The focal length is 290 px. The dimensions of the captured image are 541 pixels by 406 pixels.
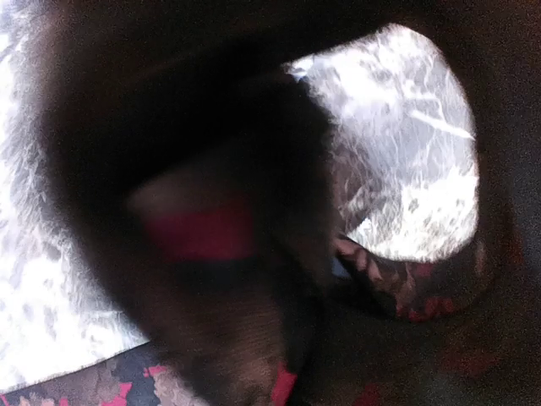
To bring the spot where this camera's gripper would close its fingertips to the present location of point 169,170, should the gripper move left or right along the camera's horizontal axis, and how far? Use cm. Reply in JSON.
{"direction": "left", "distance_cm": 4.5}

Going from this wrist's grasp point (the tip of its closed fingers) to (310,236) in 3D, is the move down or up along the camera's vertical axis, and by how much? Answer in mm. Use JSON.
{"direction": "up", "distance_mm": 37}

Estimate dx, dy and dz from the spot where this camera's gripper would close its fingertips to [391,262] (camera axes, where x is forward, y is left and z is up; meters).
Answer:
(0.045, -0.067, 0.021)

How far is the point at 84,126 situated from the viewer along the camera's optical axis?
129mm

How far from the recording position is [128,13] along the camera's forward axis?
0.373 ft

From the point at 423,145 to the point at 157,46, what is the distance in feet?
0.454

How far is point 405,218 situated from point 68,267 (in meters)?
0.196

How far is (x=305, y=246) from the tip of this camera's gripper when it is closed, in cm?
5.4

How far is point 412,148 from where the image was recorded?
0.127m

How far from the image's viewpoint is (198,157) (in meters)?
0.132

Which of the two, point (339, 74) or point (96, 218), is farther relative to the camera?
point (96, 218)

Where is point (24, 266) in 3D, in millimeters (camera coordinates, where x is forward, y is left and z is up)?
(152, 166, -44)

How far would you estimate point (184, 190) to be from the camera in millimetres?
135

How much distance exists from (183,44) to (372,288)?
150 millimetres

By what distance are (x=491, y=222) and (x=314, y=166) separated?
0.112m

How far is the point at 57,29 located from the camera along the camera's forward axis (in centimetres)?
11.5

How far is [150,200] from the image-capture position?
136 mm

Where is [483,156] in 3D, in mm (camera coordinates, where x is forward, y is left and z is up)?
(125, -120, 25)

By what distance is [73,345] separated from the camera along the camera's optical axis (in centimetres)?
16.6

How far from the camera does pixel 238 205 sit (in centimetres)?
13.5

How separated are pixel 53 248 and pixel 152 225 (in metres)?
0.077

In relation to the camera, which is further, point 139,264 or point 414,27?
point 139,264

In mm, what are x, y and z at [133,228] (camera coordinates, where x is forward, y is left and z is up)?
(140, 67, -13)

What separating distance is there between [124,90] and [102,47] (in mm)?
29

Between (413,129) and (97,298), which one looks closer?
(413,129)
